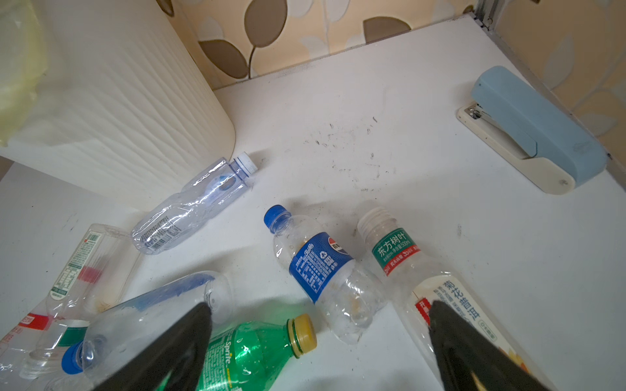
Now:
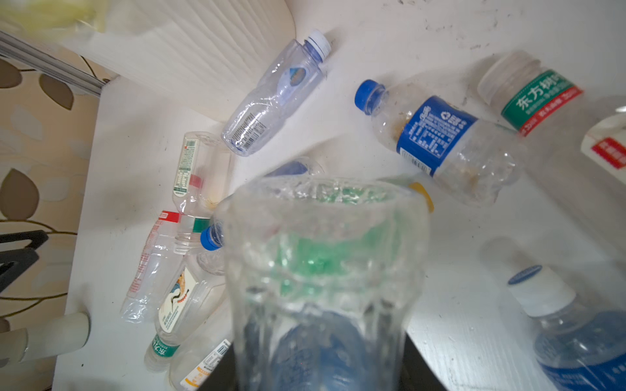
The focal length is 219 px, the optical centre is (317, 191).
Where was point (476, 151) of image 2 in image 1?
[342, 292]
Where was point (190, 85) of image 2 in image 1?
[107, 183]
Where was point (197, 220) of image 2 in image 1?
[69, 330]
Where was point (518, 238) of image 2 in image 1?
[388, 374]
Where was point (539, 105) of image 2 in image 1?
[390, 256]
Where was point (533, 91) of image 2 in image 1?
[386, 244]
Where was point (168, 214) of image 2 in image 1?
[35, 318]
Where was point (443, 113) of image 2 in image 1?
[322, 253]
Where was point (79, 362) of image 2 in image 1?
out of view
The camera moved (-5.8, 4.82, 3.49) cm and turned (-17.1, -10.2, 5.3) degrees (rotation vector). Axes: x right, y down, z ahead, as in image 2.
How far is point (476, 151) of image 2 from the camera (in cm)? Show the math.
Match in image 1: (342, 292)
Lens distortion: small, but non-square pixels can throw off triangulation
Depth ≈ 16.6 cm
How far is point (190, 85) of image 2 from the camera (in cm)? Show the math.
Match in image 1: (107, 183)
Lens distortion: small, but non-square pixels can throw off triangulation
Depth ≈ 27.0 cm
